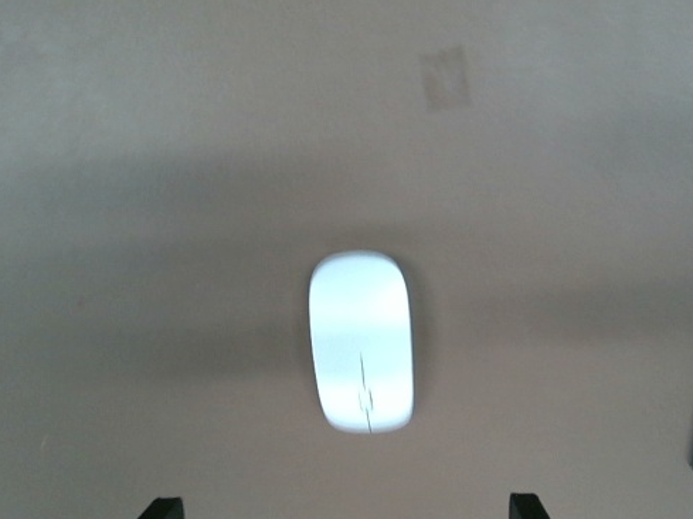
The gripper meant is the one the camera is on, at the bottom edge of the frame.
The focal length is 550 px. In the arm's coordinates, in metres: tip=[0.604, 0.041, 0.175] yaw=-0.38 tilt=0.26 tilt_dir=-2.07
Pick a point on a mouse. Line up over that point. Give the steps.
Mouse: pixel (362, 342)
Going straight down, the gripper lands at: (374, 311)
Error right in the picture: about -0.008 m
Error up in the picture: about -0.020 m
Picture right, in the arm's axes = (cos(yaw), sin(yaw)) = (cos(-0.38), sin(-0.38)) = (0.929, -0.371)
Picture up, in the arm's axes = (-sin(yaw), cos(yaw)) = (0.371, 0.929)
Move = error right * picture right + error up * picture up = -0.008 * (0.929, -0.371) + (-0.020) * (0.371, 0.929) = (-0.015, -0.016) m
Goal = tip + move = (0.604, 0.041) + (-0.015, -0.016) = (0.589, 0.025) m
Distance to move = sqrt((-0.015)^2 + (-0.016)^2) = 0.022 m
Lined up to begin with (within 0.02 m)? 0.022 >= 0.02, so no
